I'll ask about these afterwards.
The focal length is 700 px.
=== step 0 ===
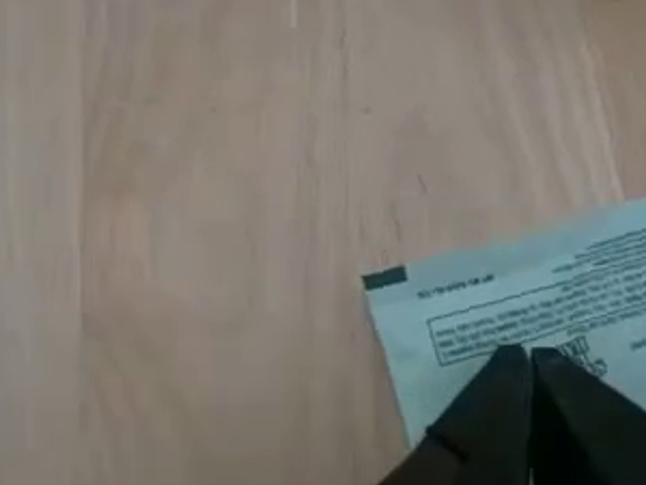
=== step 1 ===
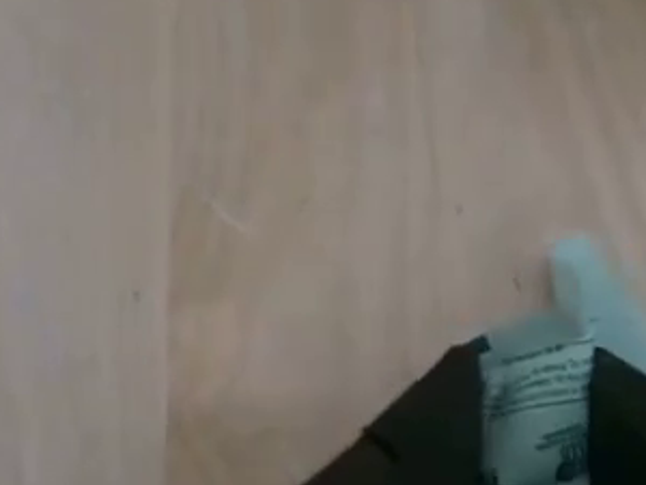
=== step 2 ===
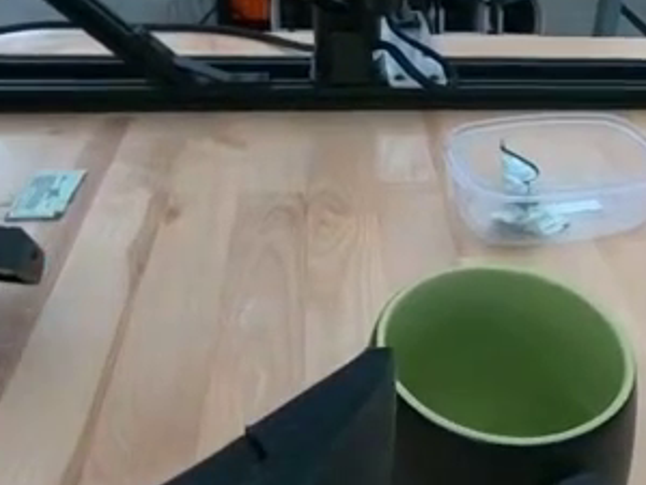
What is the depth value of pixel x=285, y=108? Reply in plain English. From where the picture was taken, pixel x=285, y=108 is about 599 mm away.
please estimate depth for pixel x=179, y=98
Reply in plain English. The z-distance from the camera to pixel x=179, y=98 is 597 mm.
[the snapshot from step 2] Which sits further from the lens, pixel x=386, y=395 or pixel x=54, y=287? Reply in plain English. Between pixel x=54, y=287 and pixel x=386, y=395, the greater distance from the camera belongs to pixel x=54, y=287.
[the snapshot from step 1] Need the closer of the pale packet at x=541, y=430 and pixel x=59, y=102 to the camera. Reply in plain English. Of the pale packet at x=541, y=430 and pixel x=59, y=102, the one in front from the camera's view is the pale packet at x=541, y=430.
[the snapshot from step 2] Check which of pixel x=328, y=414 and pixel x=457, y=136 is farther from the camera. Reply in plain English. Looking at pixel x=328, y=414 and pixel x=457, y=136, the one further back is pixel x=457, y=136.
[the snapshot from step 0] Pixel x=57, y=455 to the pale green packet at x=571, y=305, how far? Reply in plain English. Pixel x=57, y=455 and the pale green packet at x=571, y=305 sit about 83 mm from each other.
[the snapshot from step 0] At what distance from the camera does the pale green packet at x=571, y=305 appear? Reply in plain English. The range from the camera to the pale green packet at x=571, y=305 is 110 mm.
